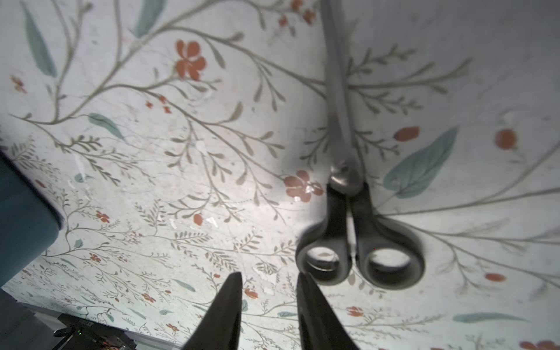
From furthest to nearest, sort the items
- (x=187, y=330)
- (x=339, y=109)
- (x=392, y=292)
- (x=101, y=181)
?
(x=187, y=330)
(x=101, y=181)
(x=392, y=292)
(x=339, y=109)

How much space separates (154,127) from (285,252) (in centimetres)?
10.7

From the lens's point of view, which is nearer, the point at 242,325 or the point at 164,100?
the point at 164,100

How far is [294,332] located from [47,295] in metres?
0.52

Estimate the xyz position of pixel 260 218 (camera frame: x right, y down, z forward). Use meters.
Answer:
(-0.007, 0.027, 0.122)

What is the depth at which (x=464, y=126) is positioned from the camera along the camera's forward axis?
71mm

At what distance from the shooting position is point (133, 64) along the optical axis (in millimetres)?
94

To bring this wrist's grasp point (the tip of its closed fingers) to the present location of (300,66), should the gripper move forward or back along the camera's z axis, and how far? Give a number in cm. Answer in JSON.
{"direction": "back", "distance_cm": 2.0}

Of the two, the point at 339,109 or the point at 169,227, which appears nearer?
the point at 339,109

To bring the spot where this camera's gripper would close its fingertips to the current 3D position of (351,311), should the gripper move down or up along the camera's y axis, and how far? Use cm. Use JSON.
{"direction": "down", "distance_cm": 4.6}

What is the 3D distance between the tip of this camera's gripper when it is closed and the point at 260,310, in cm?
11.0

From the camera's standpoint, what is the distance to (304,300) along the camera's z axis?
7.9cm

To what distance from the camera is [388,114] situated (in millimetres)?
75

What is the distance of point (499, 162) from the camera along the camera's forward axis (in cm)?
7.3

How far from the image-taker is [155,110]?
0.10 meters

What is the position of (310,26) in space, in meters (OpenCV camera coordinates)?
(0.014, -0.047, 0.069)

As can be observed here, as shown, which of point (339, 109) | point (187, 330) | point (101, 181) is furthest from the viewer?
point (187, 330)

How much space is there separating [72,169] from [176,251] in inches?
3.91

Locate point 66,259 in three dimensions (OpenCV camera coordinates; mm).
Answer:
(-270, 108, 257)

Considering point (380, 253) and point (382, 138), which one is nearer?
point (382, 138)

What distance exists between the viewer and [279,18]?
0.229ft

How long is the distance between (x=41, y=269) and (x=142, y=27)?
434 mm

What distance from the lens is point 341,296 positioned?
0.453 ft

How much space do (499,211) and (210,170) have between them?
0.446ft

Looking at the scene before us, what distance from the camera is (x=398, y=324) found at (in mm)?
136

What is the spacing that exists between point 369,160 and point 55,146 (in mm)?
210

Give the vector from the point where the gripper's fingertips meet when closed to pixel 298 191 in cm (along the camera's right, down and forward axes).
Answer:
(1.4, -4.1, 0.9)
